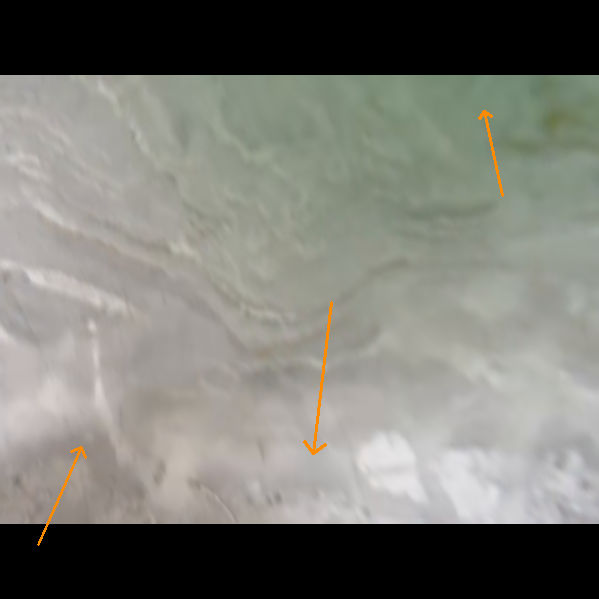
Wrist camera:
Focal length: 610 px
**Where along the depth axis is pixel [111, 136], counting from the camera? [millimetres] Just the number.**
129

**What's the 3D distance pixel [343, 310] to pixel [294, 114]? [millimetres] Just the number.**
39

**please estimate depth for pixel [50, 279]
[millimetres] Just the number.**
127

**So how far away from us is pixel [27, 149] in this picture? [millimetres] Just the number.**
126

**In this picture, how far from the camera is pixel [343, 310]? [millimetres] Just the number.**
136

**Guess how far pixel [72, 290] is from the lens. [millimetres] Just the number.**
127

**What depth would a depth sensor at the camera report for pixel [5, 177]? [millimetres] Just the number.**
125

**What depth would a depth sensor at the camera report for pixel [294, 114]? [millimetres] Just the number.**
134

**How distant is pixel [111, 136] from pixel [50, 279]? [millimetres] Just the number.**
31

